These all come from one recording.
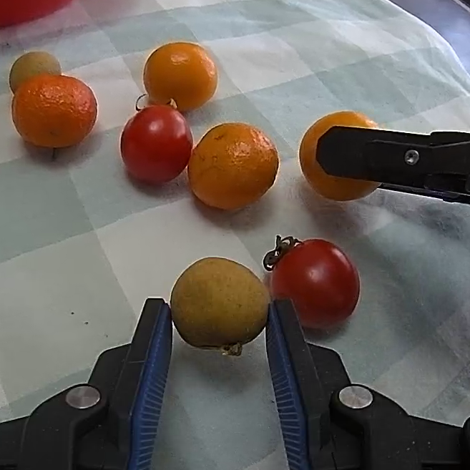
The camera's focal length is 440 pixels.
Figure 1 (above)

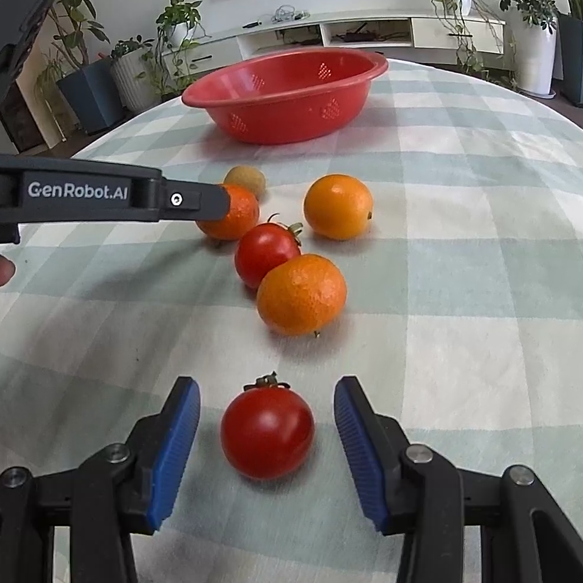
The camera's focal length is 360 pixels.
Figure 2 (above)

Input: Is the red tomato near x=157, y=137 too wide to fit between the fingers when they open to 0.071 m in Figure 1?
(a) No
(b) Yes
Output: (a)
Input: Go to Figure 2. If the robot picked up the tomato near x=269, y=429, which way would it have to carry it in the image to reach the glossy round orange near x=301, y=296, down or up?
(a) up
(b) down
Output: (a)
